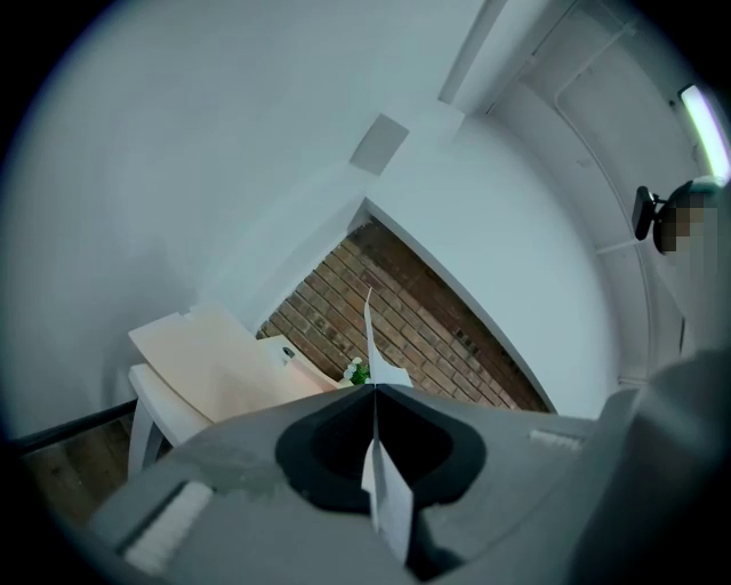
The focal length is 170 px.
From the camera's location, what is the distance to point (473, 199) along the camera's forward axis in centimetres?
69.1

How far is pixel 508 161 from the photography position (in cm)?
74.9

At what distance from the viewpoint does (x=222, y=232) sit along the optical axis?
371 mm

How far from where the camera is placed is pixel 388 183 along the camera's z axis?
2.154 ft

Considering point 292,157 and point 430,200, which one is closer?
point 292,157

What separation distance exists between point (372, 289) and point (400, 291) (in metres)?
0.126

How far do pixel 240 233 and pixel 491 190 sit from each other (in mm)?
1127

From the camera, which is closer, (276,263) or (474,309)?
(276,263)

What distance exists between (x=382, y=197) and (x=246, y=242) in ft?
1.754

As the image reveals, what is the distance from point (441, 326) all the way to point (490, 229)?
1.711ft

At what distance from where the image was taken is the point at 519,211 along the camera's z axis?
0.716 meters

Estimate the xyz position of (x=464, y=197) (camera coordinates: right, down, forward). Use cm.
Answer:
(44.8, -46.6, 68.7)

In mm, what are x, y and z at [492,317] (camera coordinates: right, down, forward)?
(536, 91, 652)

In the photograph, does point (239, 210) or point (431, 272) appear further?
point (431, 272)

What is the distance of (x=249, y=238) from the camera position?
18.55 inches

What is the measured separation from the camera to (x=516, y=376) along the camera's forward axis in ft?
2.604

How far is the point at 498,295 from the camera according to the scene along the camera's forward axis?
66.2cm
